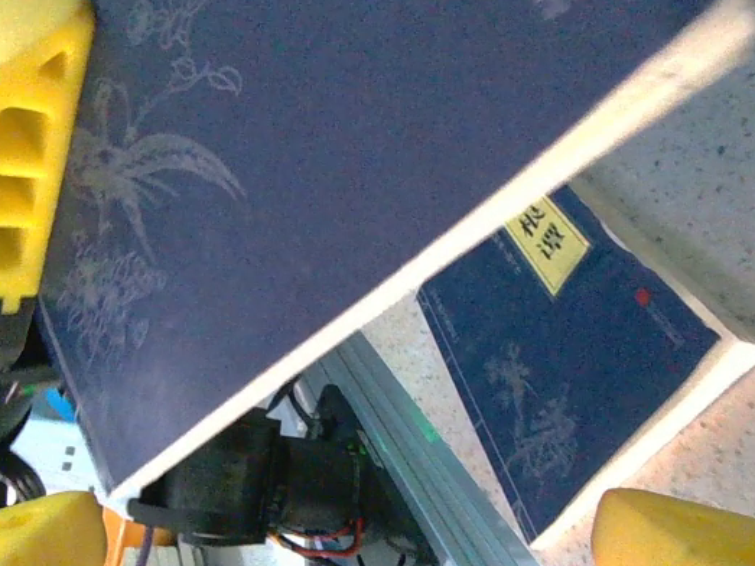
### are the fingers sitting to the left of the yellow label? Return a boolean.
true

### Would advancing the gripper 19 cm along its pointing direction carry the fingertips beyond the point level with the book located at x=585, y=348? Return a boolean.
true

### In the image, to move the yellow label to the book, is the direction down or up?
down

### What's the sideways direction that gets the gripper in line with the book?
right

